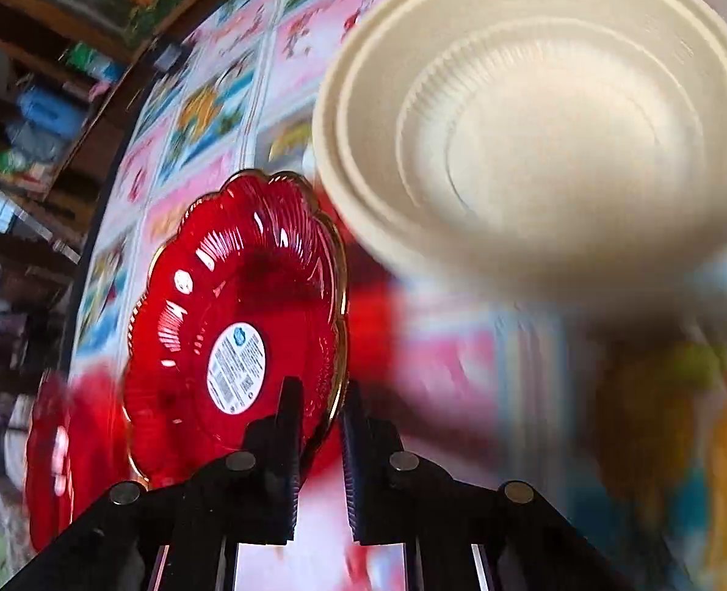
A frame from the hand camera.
The distance from the camera to the surface at (x=177, y=53) is 409 mm.
The camera sees the surface at (x=331, y=566) at a depth of 111 mm.
Looking through the camera, the surface at (x=502, y=339) is about 110 mm away.
Looking through the camera, the surface at (x=500, y=45) is about 128 mm away.
Relative to the camera, the surface at (x=74, y=344) is deeper than the surface at (x=361, y=116) by 210 mm.
